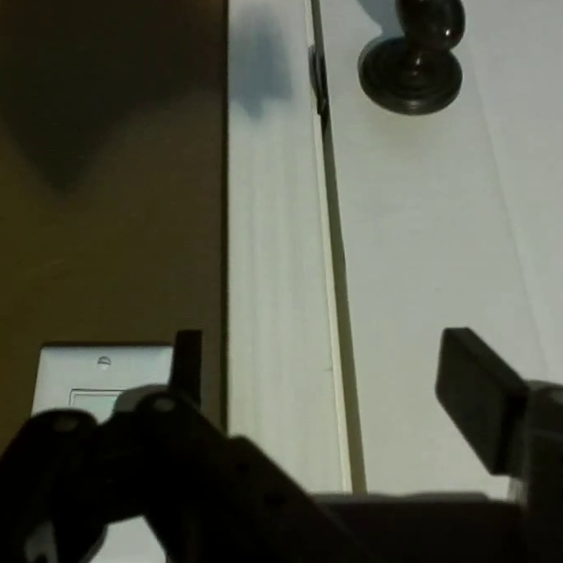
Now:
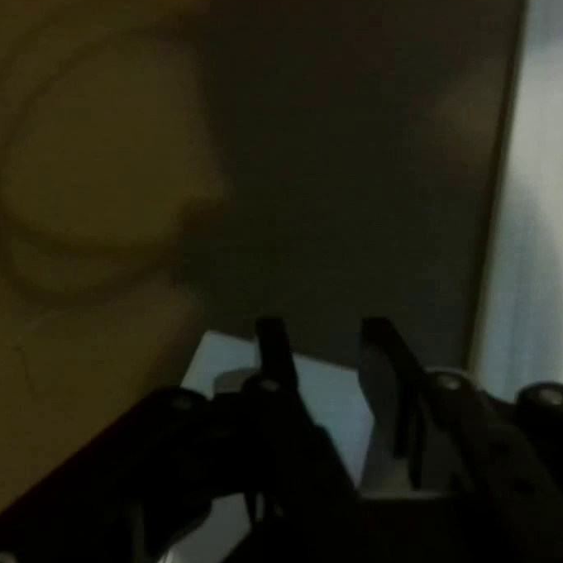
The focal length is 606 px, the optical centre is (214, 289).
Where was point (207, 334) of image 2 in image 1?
[44, 350]
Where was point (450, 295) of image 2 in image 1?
[208, 271]
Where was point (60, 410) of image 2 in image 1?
out of view
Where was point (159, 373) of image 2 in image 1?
[17, 392]
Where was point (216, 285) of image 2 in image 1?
[40, 310]
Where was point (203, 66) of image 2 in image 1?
out of view
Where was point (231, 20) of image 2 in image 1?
out of view
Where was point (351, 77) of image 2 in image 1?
[104, 89]
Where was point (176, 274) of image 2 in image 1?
[7, 309]
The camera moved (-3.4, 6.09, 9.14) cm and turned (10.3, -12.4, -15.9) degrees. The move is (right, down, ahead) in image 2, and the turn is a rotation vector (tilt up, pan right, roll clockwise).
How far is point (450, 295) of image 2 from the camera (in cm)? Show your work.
Same point in image 1: (208, 271)
Lens distortion: small
Corrected for the turn = (208, 271) rotated by (-10.3, 12.4, 15.9) degrees = (330, 398)
Parallax in x = 330 − 450 = -120 px
Pixels from centre = 330 − 214 = 116 px
Depth = (focal length × move right − pixels from centre × move ahead) / parallax = (606 × (-3.4) − 116 × 9.14) / (-120) = (-2060.4 − 1060.24) / (-120) = -3120.64 / (-120) = 26.0 cm
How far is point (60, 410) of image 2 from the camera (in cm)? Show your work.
Same point in image 1: out of view, so can't triangulate
Depth ≈ 24.0 cm
